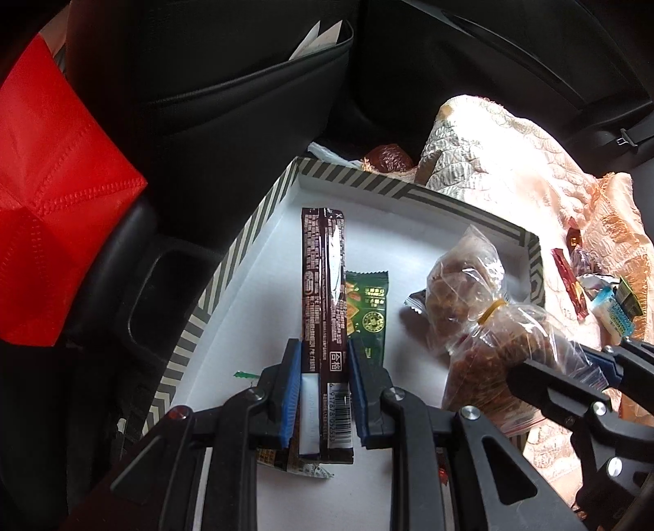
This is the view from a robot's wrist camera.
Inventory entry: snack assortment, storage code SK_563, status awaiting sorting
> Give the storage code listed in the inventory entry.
SK_563
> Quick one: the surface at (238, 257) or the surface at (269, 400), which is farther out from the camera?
The surface at (238, 257)
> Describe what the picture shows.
Black gripper jaws are closing around a brown snack bar in a white box with a striped rim, with a green packet and tied clear plastic bags beside it, inside a car with black seats.
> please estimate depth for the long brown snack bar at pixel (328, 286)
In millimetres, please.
128 mm
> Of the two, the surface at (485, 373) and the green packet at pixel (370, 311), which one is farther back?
The green packet at pixel (370, 311)
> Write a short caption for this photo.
A gripper reaches for a long brown snack bar in a white box on a car seat.
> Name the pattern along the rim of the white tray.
diagonal stripes
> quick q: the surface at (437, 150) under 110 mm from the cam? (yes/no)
No
